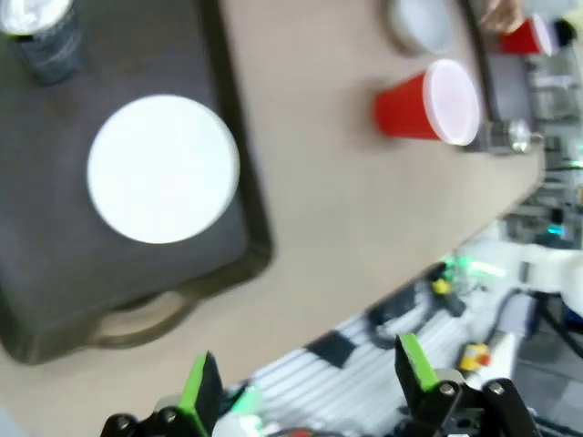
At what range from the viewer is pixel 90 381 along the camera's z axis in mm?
267

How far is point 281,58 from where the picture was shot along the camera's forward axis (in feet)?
1.115

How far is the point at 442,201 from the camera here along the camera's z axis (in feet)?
1.922

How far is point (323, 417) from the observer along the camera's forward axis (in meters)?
0.716

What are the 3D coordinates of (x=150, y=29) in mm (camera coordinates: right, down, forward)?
(-124, -183, 253)

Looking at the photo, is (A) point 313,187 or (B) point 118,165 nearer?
(B) point 118,165

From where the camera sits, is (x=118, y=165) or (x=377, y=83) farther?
(x=377, y=83)

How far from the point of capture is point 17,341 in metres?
0.218

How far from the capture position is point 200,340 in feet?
1.102

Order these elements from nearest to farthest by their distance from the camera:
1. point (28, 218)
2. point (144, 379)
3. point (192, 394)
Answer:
point (192, 394) < point (28, 218) < point (144, 379)

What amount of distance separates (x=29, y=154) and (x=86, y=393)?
9.34 inches

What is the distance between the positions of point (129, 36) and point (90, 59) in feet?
0.139

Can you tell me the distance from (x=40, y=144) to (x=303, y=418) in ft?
2.397

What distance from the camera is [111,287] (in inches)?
10.55

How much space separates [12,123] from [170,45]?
0.530 feet

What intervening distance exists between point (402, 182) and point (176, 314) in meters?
0.384

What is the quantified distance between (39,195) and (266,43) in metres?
0.274

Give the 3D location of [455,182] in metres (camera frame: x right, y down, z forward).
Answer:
(0.350, -0.088, 0.612)

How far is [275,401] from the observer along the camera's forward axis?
61.0 cm

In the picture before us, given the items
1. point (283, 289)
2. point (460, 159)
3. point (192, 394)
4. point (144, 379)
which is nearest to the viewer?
point (192, 394)

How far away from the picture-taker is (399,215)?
0.507 meters

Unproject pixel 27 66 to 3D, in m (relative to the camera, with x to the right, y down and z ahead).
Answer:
(-0.217, -0.135, 0.195)

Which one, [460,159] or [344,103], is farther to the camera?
[460,159]
